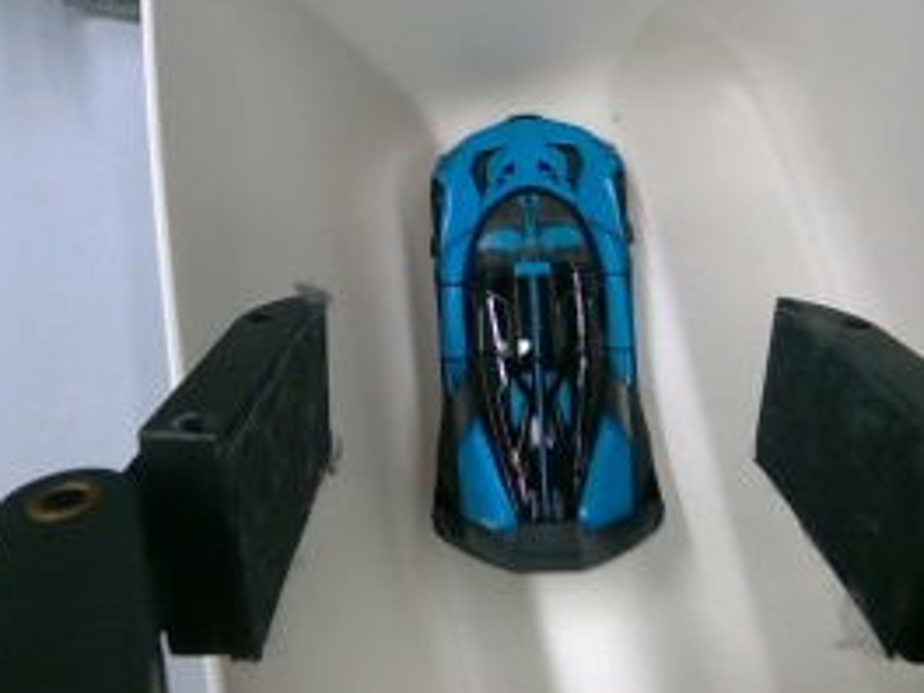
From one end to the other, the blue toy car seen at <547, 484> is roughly 14.8 centimeters.
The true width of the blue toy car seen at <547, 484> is 6.0 centimeters.
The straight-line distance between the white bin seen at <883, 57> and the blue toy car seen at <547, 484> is 16.3 centimeters.
